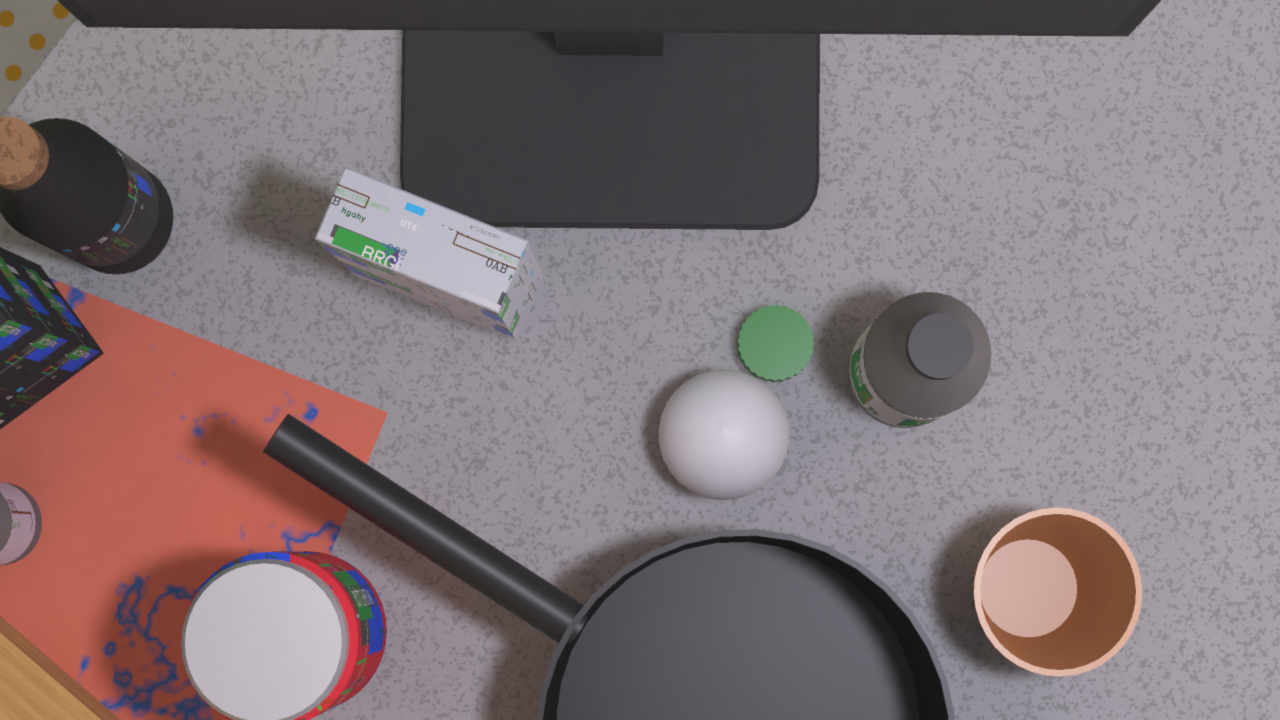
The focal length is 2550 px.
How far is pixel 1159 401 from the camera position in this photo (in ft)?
4.386

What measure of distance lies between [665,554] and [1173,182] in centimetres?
33.9

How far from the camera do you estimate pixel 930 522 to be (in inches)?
52.48

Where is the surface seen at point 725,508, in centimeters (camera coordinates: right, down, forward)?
(4.5, 7.8, 133.4)

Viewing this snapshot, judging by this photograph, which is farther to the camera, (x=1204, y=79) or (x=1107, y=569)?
(x=1204, y=79)

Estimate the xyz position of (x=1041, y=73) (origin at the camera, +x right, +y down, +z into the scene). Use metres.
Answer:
(0.212, -0.151, 1.350)

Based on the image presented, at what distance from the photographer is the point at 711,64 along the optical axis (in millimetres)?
1341

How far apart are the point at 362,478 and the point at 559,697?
0.193 m

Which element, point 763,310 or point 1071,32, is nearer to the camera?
point 1071,32

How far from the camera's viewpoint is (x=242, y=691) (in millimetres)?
1176

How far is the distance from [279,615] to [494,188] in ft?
0.907

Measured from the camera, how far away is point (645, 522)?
52.52 inches

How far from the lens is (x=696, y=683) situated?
52.12 inches

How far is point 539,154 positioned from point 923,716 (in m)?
0.352

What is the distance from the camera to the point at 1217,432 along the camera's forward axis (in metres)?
1.336

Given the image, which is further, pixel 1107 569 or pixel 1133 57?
pixel 1133 57

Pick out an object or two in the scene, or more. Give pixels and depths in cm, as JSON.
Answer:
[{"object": "cup", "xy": [1058, 591], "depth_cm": 132.6}, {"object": "cap", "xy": [775, 343], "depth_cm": 132.4}]

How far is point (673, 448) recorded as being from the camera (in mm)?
1284
